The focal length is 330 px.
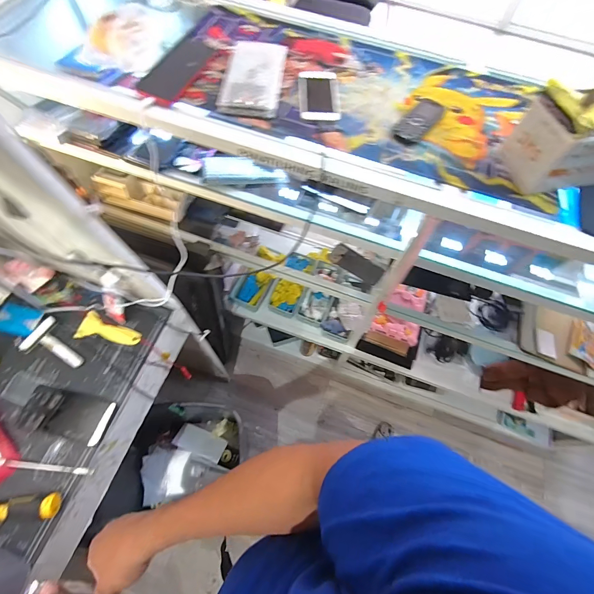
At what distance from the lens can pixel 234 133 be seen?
511mm

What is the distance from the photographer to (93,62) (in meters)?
0.572

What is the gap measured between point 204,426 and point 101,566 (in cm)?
77.9

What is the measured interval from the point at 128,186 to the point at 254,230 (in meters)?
0.513

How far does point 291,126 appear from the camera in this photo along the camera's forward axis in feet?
1.708

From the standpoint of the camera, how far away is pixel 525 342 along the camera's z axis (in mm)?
872

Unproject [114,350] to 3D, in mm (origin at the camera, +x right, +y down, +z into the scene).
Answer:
(-353, 104, 638)

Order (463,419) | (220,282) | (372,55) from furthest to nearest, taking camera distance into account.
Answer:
(463,419) > (220,282) > (372,55)

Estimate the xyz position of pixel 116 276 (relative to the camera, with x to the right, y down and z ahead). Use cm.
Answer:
(-33.0, -3.7, 60.3)

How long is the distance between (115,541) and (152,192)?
34.06 inches

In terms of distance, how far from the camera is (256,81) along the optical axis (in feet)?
1.784

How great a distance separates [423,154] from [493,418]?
4.020 ft

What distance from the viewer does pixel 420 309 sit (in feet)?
3.831

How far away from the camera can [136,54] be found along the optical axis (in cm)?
55.8

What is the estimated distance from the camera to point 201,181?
0.716 meters

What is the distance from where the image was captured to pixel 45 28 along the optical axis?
2.675ft

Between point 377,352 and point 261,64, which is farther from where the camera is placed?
point 377,352

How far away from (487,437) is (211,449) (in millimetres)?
1050

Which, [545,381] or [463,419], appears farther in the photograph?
[463,419]

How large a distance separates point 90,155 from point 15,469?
65.5 centimetres

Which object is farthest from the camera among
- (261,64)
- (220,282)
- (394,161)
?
(220,282)

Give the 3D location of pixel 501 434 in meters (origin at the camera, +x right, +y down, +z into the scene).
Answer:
(0.788, 0.532, 1.271)

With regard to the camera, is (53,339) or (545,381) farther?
(545,381)
